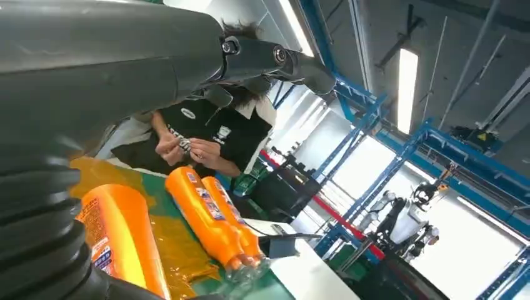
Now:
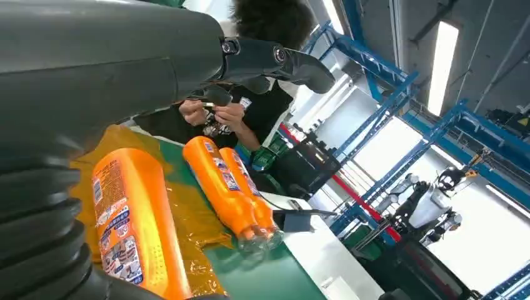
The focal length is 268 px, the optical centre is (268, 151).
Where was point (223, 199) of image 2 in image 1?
[208, 229]
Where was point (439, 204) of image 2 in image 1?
[417, 218]
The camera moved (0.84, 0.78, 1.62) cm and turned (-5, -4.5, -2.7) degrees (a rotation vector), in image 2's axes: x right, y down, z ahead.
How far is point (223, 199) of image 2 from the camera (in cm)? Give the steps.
In image 1: (208, 229)
Lens distortion: small
Corrected for the turn = (208, 229) rotated by (5, 4.5, 2.7) degrees = (228, 201)
Shift in x = 228 − 223 = 5 px, too small to triangulate
Estimated depth ≈ 57.0 cm
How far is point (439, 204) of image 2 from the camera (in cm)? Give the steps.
In image 1: (417, 218)
Lens distortion: small
Corrected for the turn = (417, 218) rotated by (5, 4.5, 2.7) degrees = (440, 204)
Shift in x = 440 − 439 = 1 px, too small to triangulate
Estimated depth ≈ 256.9 cm
